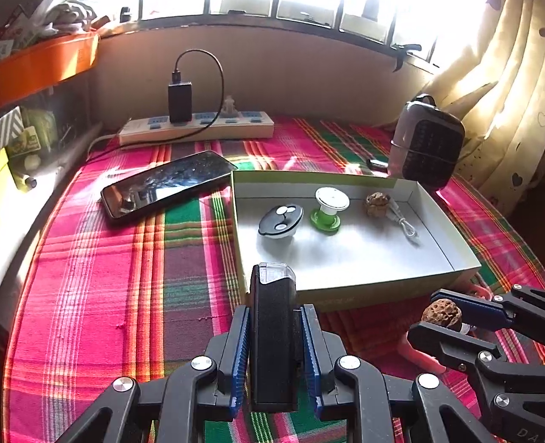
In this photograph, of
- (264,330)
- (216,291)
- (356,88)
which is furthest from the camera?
(356,88)

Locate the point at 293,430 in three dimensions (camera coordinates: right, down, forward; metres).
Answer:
(0.013, 0.127, 0.122)

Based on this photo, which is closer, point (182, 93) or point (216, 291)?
point (216, 291)

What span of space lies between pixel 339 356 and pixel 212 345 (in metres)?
0.046

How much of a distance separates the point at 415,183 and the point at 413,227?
0.240ft

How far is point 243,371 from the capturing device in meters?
0.083

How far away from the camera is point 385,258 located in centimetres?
24.4

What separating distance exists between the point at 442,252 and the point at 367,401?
0.272m

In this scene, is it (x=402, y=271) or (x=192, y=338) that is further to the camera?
(x=402, y=271)

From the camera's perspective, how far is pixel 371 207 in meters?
0.276

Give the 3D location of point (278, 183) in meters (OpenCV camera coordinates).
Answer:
(0.007, -0.041, 0.279)

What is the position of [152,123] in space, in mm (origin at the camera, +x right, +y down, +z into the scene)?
(-201, -169, 387)

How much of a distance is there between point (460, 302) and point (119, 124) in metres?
0.649

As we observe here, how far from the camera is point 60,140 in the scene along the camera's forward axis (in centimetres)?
34.5

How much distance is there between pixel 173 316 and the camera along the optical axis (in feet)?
0.570

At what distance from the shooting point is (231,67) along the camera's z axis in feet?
1.566

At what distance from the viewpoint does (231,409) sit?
62 millimetres

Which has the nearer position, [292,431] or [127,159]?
[292,431]

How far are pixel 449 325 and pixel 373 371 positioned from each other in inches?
3.31

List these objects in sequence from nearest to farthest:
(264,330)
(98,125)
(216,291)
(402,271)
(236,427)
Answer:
(264,330)
(236,427)
(216,291)
(402,271)
(98,125)

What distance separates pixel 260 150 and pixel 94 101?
0.404 meters

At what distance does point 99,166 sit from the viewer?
0.324 meters

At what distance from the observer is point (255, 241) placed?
237 mm
